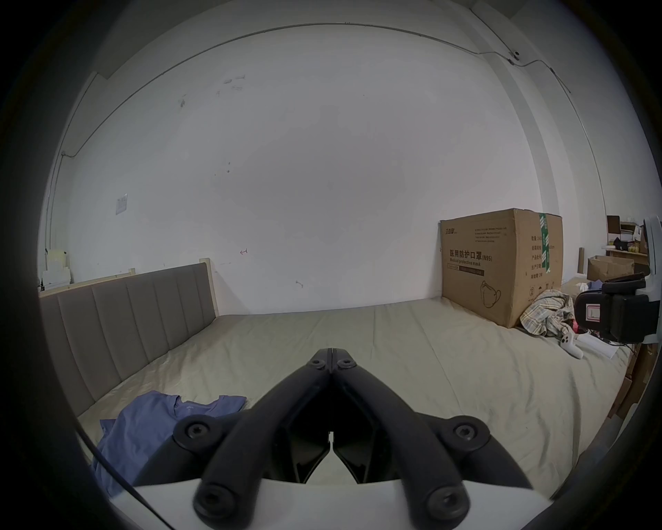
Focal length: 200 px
1. Estimate the distance from the camera to pixel (380, 144). Report lengths in m.
It's 1.060 m away.
2. Verify: pixel (300, 334) has smaller depth from the camera than pixel (360, 304). Write 1 for yes and 0 for no.
1
3. Camera-to-pixel (385, 207) range in m?
I'd estimate 1.111 m.
4. How far does pixel (254, 206) lie from the point of view of this shot in m?
1.097 m, roughly.
5. Find the distance between pixel (384, 223) and the camera. Report lengths in m.
Depth: 1.122 m.
